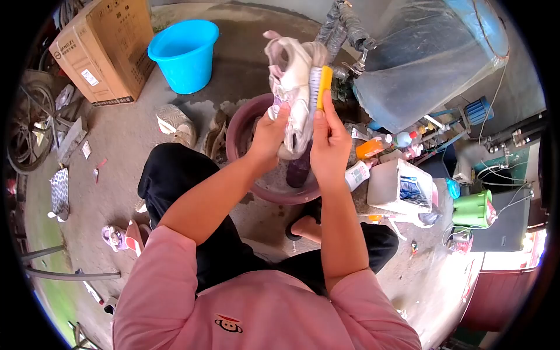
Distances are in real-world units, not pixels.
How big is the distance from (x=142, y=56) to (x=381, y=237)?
4.418ft

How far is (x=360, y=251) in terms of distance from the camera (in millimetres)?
261

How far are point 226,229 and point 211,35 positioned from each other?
746 mm

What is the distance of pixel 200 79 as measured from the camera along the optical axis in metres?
0.708

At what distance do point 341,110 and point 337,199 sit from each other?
77.4 centimetres

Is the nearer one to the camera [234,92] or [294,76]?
[294,76]

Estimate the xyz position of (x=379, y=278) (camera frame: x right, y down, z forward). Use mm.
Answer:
(592, 647, 795)

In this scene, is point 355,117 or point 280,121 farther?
point 355,117

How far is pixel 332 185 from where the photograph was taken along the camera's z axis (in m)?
0.244

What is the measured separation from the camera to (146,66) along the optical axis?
2.303 feet

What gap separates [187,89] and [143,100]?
12.11 inches

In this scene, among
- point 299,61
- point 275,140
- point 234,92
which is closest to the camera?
point 299,61

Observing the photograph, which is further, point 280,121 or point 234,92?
point 234,92

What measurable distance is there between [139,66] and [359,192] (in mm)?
1277

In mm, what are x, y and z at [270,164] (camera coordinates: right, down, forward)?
(-15, -8, 279)

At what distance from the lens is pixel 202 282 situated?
29.3 cm

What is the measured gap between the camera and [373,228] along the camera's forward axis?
46.6 cm

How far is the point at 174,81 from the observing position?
659 mm

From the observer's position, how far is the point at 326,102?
0.233m

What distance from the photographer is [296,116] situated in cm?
24.3

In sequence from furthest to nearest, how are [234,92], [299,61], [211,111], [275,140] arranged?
1. [234,92]
2. [211,111]
3. [275,140]
4. [299,61]

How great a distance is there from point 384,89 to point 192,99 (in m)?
0.871

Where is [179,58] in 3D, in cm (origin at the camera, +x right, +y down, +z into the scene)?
(-41.2, -45.3, 54.4)
